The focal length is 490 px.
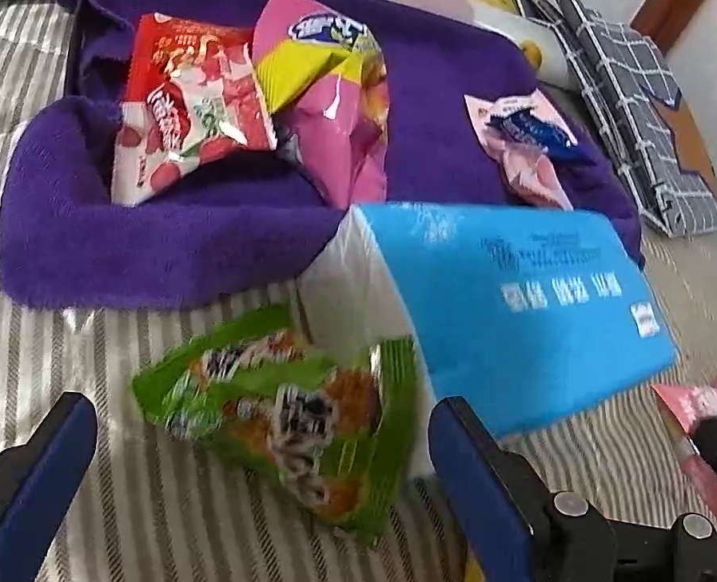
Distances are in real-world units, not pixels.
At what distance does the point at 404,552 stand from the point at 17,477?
134mm

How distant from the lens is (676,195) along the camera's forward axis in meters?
0.395

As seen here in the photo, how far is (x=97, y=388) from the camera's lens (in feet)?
0.472

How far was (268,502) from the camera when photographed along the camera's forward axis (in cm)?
15.0

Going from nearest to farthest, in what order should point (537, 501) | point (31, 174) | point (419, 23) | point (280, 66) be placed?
point (537, 501)
point (31, 174)
point (280, 66)
point (419, 23)

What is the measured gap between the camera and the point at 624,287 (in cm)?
19.7

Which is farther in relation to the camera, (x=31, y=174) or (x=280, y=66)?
(x=280, y=66)

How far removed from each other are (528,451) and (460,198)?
0.140 meters

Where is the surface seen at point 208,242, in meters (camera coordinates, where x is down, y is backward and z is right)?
(-0.016, -0.154, -0.048)

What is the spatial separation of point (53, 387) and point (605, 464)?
25.2 centimetres

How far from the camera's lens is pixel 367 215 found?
15.6 centimetres

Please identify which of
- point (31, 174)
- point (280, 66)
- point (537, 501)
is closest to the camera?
point (537, 501)

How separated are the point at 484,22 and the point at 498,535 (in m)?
0.406

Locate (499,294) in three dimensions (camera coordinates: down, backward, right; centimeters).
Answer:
(0.1, -15.6, 4.6)

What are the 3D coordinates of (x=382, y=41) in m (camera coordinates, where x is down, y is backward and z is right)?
(-0.182, -0.330, 0.024)

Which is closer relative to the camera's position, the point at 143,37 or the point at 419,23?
the point at 143,37

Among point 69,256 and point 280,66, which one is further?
point 280,66

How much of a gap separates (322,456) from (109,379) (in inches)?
3.02

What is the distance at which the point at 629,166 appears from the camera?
40.0 centimetres

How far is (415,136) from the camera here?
0.934 feet

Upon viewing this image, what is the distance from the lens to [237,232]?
157 millimetres

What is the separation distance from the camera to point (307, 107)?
186mm

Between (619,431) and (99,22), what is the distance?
0.353 m
